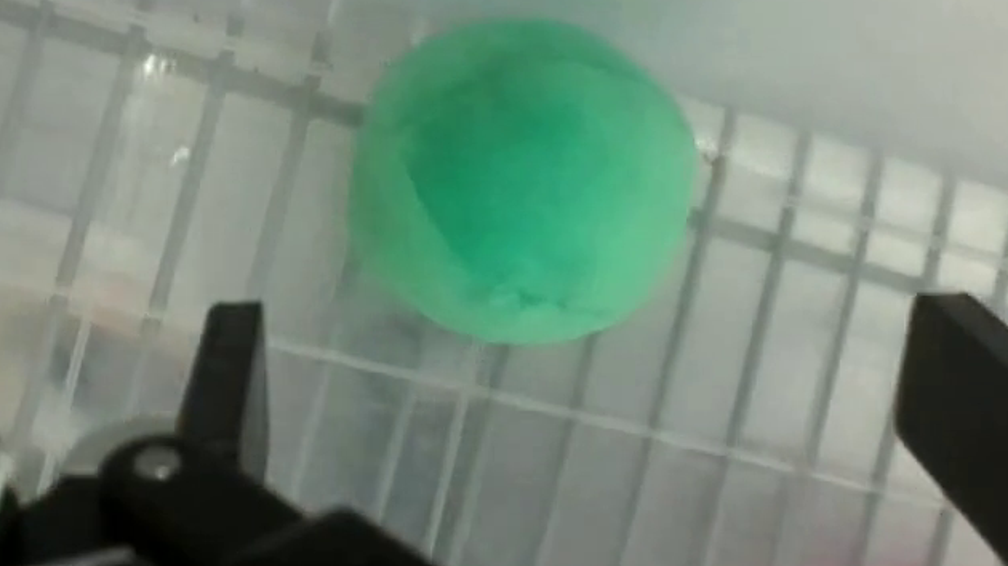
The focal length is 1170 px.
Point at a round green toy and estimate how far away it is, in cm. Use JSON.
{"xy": [524, 184], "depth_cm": 20.0}
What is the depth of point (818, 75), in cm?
24.6
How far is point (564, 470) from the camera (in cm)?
27.2
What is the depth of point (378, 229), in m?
0.220
